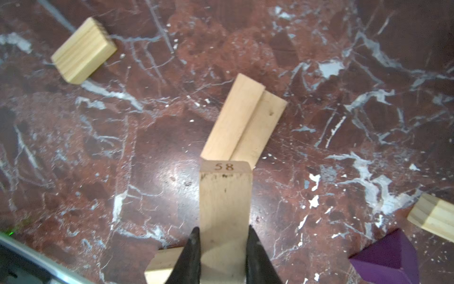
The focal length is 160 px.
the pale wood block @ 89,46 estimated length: 6 cm
